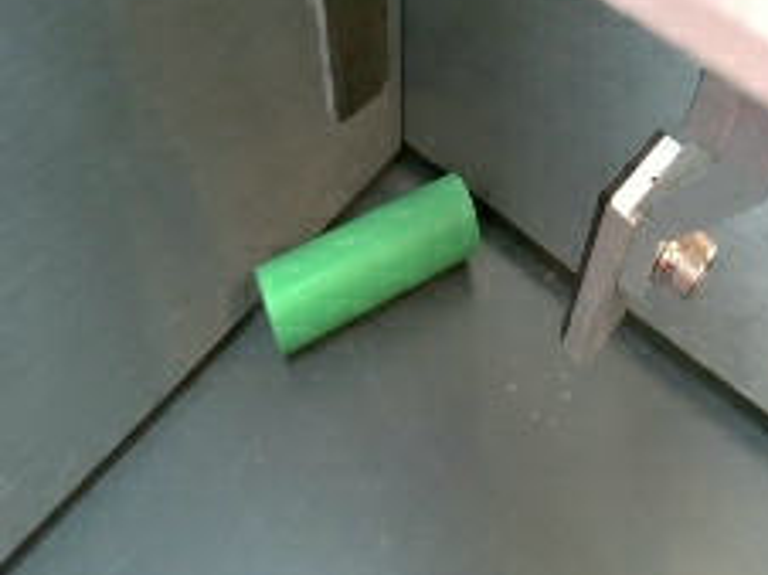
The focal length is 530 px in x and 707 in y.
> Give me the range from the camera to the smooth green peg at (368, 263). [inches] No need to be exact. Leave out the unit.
9
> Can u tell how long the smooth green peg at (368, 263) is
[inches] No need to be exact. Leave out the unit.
4
